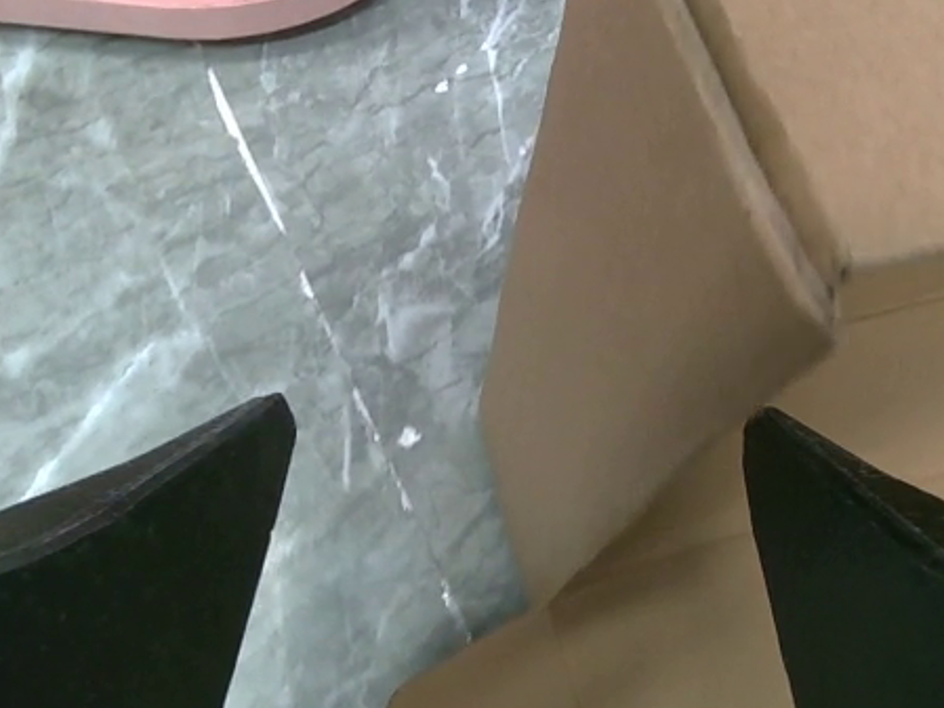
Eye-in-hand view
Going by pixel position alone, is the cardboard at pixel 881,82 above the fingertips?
Yes
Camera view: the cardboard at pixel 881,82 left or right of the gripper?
Right
